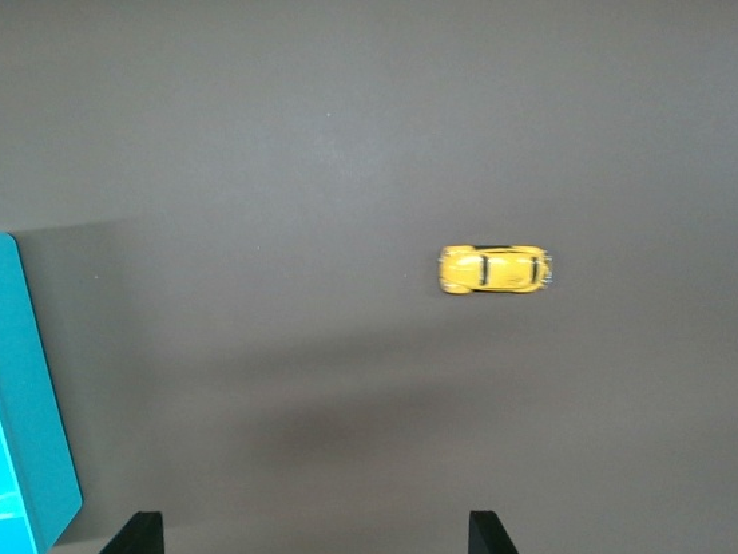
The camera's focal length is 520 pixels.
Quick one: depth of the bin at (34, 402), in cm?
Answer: About 49.8 centimetres.
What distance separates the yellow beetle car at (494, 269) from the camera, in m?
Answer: 0.493 metres from the camera.
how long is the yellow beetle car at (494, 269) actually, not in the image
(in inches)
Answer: I'd put the yellow beetle car at (494, 269) at 4.5 inches.
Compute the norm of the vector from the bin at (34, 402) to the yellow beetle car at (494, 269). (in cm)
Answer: That's roughly 46.1 centimetres.
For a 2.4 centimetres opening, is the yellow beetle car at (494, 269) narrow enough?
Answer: nope
